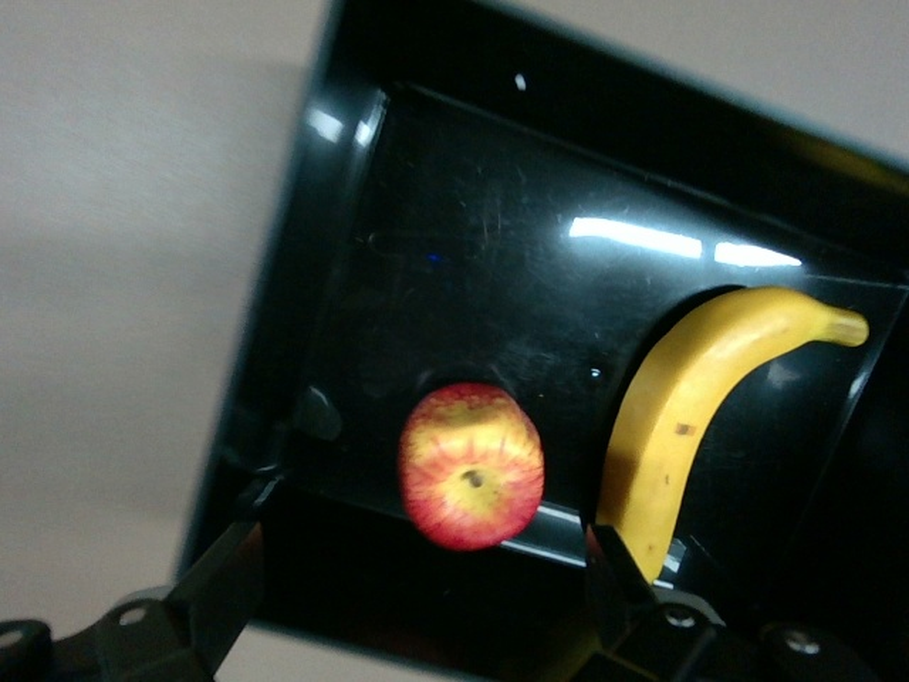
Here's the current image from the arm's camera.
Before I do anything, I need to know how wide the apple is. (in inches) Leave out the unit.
2.6

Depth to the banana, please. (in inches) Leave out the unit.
10.4

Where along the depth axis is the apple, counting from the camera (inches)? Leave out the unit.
9.4

